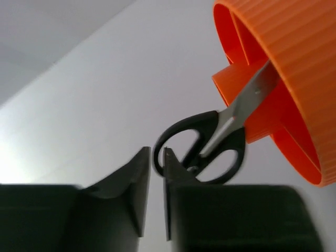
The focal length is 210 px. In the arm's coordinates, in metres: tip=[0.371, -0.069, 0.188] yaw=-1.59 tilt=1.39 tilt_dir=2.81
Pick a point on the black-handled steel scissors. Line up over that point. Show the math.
Black-handled steel scissors: at (225, 125)
Where the gripper would land: (231, 115)
Offset right in the image ≈ 0.007 m, ignoring height (the point only appears left of the landing spot because of the viewpoint)
Offset up in the image ≈ -0.004 m
Image right, in the arm's axes = (cos(yaw), sin(yaw)) = (cos(-1.59), sin(-1.59)) = (-0.019, -1.000)
Image up, in the arm's axes = (-sin(yaw), cos(yaw)) = (1.000, -0.019)
Move = offset right · image right + offset up · image up = 0.007 · (-0.019, -1.000) + (-0.004) · (1.000, -0.019) = (-0.004, -0.007) m
Goal = tip + move = (0.371, -0.069) + (-0.004, -0.007) = (0.367, -0.076) m
Length of the move = √((-0.004)² + (-0.007)²) = 0.008 m
Lined up before the move (within 0.02 m)? 0.008 < 0.02, so yes
